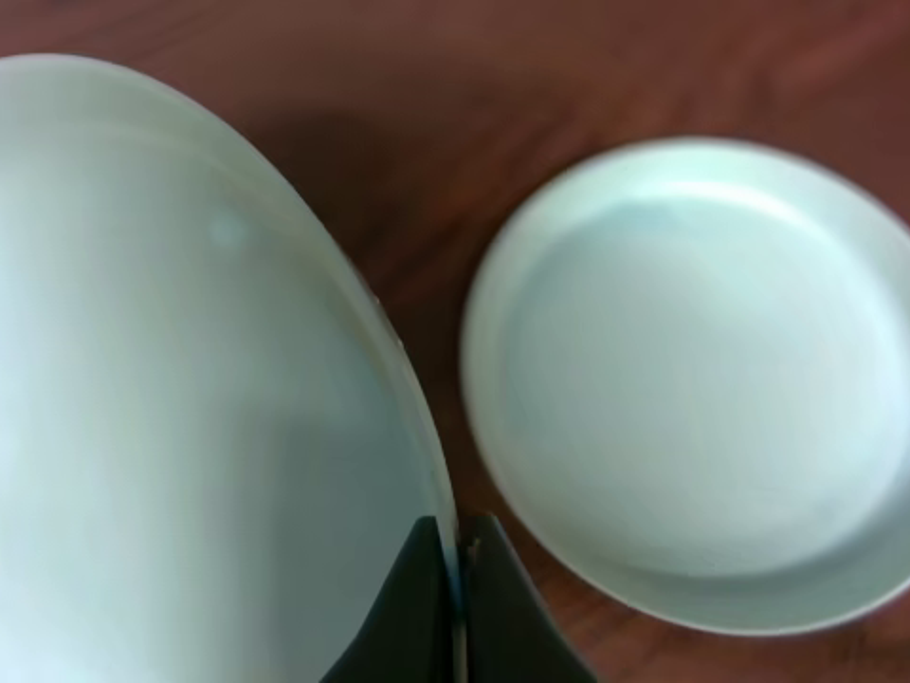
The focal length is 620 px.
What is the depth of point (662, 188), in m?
0.263
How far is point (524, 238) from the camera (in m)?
0.255
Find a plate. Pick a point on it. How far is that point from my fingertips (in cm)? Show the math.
Where the fingertips would meet: pixel (438, 565), depth: about 9.5 cm
Plate: pixel (725, 387), depth: about 24.2 cm
Ahead = object depth - fingertip depth = 24.2 - 9.5 = 14.7 cm
Right of the fingertips: about 11.3 cm
Down from the fingertips: about -1.6 cm
Distance = sqrt(ahead^2 + right^2 + down^2) = sqrt(14.7^2 + 11.3^2 + (-1.6)^2) = 18.6 cm
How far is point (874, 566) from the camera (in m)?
0.215
